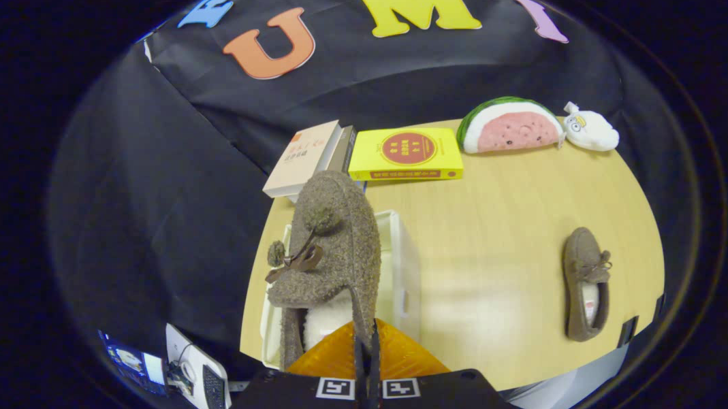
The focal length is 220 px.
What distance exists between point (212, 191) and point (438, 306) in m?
0.941

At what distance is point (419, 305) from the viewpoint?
32.4 cm

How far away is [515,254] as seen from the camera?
325mm

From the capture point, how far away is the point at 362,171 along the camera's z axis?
0.511 meters

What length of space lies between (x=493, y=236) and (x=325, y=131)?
1.815ft

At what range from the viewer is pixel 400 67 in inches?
22.93

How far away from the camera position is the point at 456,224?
41.8 centimetres

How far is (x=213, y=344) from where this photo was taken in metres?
0.573

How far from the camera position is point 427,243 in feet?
1.353

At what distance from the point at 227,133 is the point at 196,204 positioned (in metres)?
0.390

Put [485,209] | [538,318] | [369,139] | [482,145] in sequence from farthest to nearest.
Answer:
[369,139] → [482,145] → [485,209] → [538,318]

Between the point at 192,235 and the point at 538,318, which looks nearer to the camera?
the point at 538,318

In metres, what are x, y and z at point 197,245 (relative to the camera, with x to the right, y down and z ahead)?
(-0.684, 0.169, 0.690)

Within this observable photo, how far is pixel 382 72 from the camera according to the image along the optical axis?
1.991 ft

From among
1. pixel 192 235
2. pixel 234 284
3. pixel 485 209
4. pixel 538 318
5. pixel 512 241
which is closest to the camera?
pixel 538 318

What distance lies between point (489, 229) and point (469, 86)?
1.927 feet

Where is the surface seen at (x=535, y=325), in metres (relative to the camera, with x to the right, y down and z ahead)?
(0.288, 0.224, 0.222)

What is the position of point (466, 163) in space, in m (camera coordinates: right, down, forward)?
(0.259, -0.126, 0.514)

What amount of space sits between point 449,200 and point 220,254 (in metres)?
0.895

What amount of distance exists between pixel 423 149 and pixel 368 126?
0.362 m

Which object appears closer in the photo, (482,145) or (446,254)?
(446,254)

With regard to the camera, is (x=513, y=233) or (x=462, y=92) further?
(x=462, y=92)

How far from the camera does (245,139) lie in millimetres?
853
